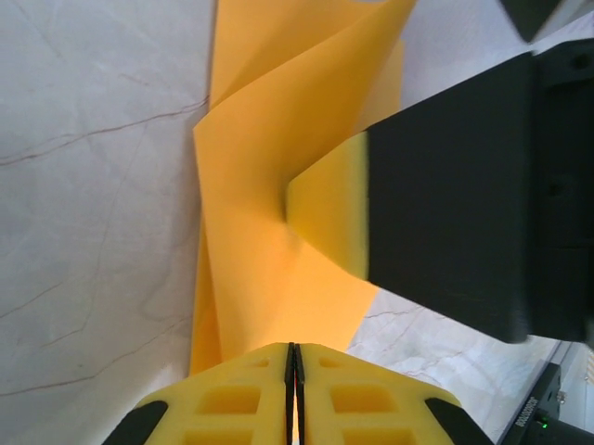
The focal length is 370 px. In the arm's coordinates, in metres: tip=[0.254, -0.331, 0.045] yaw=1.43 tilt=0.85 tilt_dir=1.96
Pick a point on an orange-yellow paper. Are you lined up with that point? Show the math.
Orange-yellow paper: pixel (306, 69)
Where the gripper would land, going straight down: (237, 336)
Offset right in the image ≈ 0.025 m
Offset up in the image ≈ 0.084 m
Image right, in the arm's axes = (cos(yaw), sin(yaw)) = (cos(1.43), sin(1.43)) = (0.140, 0.990)
Image up, in the arm's axes = (-sin(yaw), cos(yaw)) = (-0.990, 0.140)
Move = offset right × image right + offset up × image up = 0.025 × (0.140, 0.990) + 0.084 × (-0.990, 0.140) = (-0.080, 0.037) m
Goal = tip + move = (0.254, -0.331) + (-0.080, 0.037) = (0.174, -0.294) m
Distance to move = √((-0.080)² + 0.037²) = 0.088 m
Lined up (within 0.02 m)? 0.088 ≥ 0.02, so no
